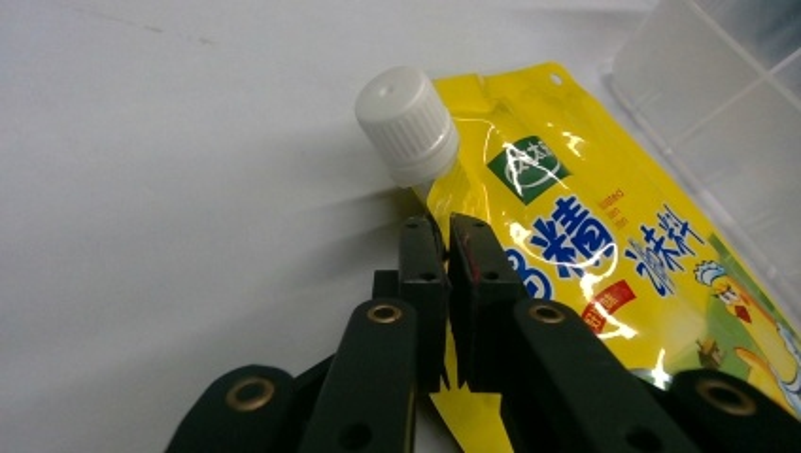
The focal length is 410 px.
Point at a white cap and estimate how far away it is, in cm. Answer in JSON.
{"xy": [407, 125], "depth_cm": 8.9}
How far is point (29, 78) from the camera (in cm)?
10.4
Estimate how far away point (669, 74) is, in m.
0.193
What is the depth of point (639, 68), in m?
0.204
